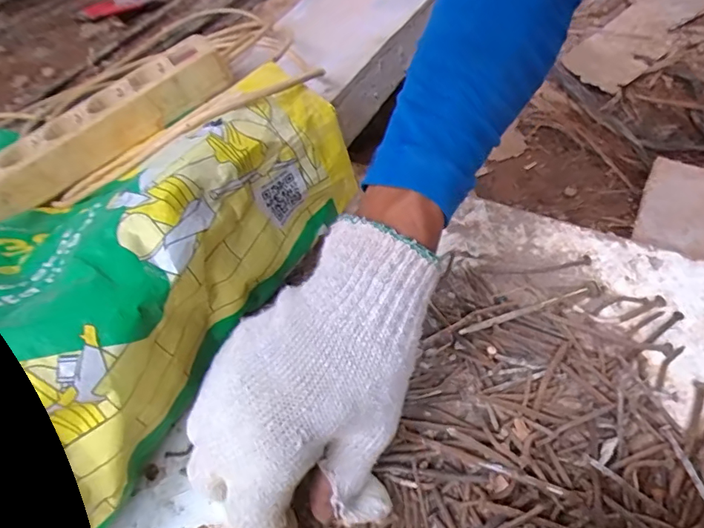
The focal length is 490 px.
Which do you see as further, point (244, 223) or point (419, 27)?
point (419, 27)

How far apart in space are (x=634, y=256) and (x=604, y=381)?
10.4cm

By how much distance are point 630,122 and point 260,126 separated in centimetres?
40.9

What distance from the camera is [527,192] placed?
0.48m

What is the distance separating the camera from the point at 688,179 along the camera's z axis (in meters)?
0.42

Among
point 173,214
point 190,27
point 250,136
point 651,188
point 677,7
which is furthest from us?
point 190,27

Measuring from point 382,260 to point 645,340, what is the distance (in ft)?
0.63

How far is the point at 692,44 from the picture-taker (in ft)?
1.89

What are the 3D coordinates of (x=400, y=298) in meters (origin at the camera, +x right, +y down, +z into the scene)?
(0.023, 0.017, 0.236)

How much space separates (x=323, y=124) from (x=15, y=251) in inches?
9.17

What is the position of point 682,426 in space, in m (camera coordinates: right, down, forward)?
(0.186, 0.091, 0.278)

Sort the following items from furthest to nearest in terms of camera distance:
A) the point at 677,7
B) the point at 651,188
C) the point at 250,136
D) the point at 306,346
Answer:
the point at 677,7 → the point at 651,188 → the point at 250,136 → the point at 306,346

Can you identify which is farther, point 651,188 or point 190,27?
point 190,27

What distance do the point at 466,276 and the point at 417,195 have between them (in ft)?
0.42

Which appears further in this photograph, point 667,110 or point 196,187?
point 667,110

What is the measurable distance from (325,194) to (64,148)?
240 mm

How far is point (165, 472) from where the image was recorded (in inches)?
11.65

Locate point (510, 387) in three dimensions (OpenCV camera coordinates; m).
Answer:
(0.094, 0.073, 0.292)

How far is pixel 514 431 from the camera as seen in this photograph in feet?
0.90

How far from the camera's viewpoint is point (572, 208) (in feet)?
1.51

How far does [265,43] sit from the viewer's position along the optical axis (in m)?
0.51

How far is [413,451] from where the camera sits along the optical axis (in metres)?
0.28

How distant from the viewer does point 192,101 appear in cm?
44.8
